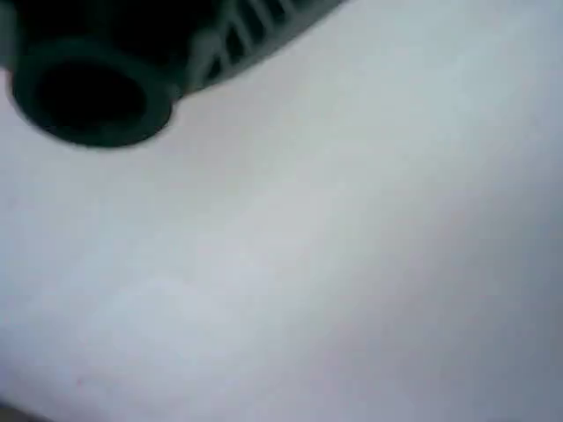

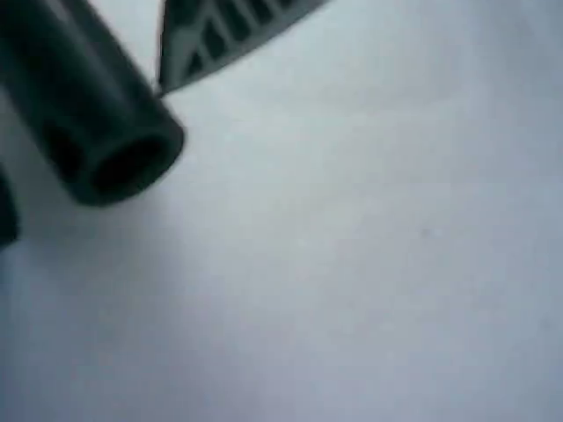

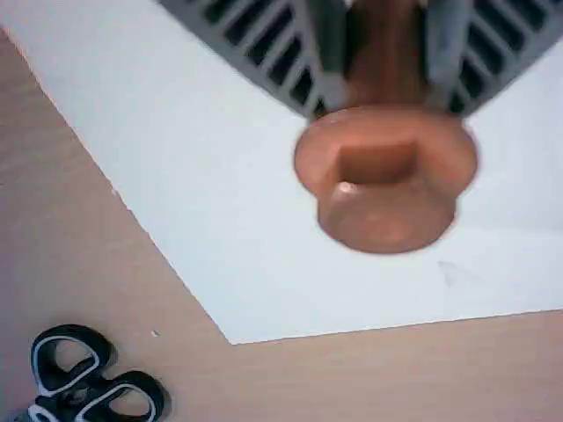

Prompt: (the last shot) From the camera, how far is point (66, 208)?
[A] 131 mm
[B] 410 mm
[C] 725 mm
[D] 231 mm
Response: [D]

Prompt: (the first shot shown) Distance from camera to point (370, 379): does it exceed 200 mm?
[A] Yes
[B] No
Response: [A]

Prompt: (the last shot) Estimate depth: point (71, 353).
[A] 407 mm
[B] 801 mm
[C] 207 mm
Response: [C]

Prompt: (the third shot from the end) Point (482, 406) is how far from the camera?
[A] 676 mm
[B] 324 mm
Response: [B]

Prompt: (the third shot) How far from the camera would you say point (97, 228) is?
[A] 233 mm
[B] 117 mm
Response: [A]

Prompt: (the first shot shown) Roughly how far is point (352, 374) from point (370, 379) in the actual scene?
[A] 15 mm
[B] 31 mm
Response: [A]

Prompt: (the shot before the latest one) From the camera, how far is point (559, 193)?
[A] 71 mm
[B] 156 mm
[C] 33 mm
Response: [B]

